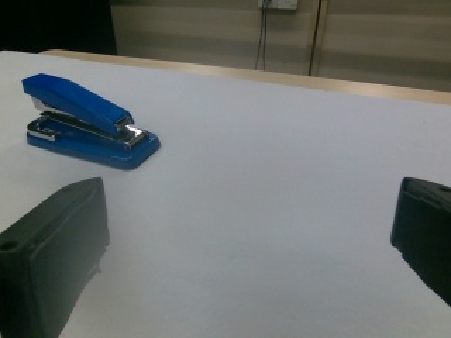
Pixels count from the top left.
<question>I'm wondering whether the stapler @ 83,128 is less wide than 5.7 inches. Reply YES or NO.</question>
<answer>YES</answer>
